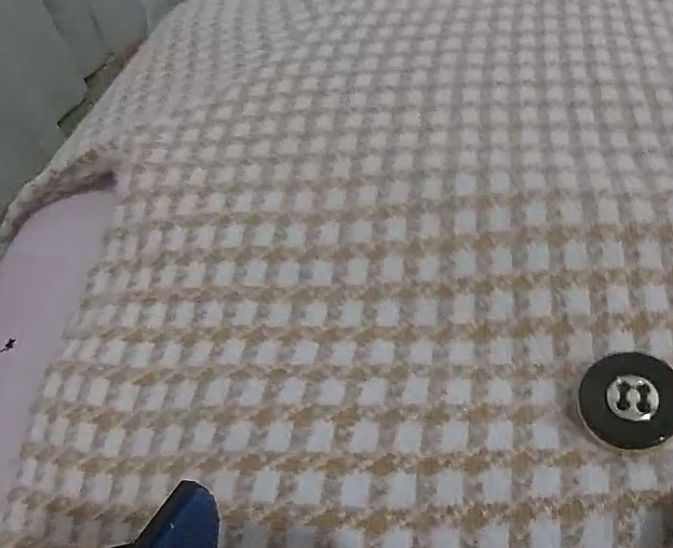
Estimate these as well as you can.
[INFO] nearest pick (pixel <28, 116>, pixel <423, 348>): pixel <423, 348>
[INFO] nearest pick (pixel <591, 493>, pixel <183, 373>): pixel <591, 493>
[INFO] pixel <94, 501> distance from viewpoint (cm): 14.3
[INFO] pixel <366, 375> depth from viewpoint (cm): 15.0
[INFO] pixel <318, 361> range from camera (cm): 15.6
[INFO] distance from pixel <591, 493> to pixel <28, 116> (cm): 143.1
